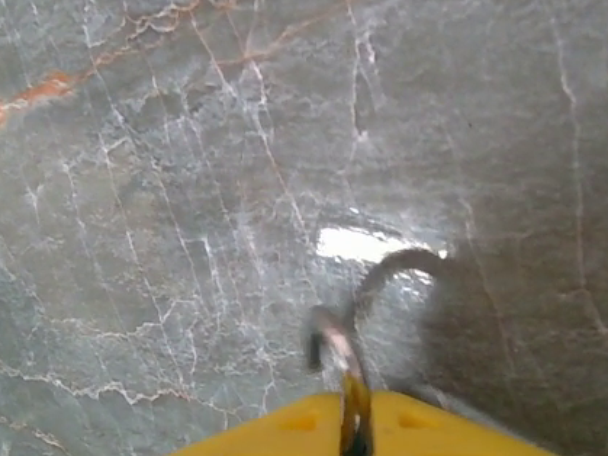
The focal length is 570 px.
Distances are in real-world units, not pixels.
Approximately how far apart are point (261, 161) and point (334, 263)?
0.02 m

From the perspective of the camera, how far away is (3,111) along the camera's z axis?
6.37 inches

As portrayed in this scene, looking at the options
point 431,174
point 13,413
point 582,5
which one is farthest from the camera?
point 13,413

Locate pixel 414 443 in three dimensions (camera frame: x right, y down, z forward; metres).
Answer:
(0.014, 0.028, 0.073)

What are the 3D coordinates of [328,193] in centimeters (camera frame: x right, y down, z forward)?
(0.5, -0.6, 10.3)

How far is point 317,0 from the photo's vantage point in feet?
0.30

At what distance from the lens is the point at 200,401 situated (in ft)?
0.47

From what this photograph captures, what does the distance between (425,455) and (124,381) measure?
0.372 ft

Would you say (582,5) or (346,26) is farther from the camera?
(346,26)

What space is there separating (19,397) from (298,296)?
14.3cm

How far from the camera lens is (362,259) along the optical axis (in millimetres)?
103

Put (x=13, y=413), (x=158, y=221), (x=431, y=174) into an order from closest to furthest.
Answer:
(x=431, y=174) → (x=158, y=221) → (x=13, y=413)

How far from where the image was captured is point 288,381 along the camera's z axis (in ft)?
0.41

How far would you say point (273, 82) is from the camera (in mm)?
103

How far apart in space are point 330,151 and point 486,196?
0.03m

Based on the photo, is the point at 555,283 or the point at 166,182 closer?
the point at 555,283

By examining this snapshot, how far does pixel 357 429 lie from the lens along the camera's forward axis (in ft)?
0.29

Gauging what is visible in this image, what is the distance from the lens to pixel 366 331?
10.7cm

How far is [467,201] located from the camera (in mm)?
87

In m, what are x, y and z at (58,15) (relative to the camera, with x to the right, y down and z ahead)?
(-0.057, -0.050, 0.135)

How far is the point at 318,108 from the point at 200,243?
0.04 m

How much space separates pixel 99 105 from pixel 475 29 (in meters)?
0.09
